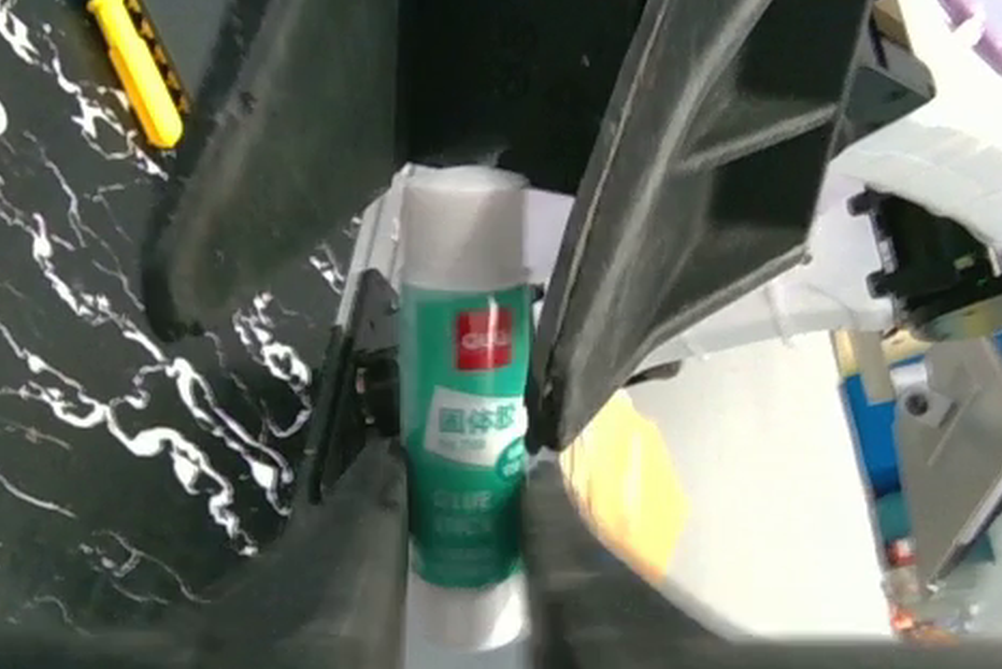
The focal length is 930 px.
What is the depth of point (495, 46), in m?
0.165
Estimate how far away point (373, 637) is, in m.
0.084
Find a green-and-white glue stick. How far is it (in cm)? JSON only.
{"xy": [465, 289], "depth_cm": 12.7}
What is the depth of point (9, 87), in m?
0.429
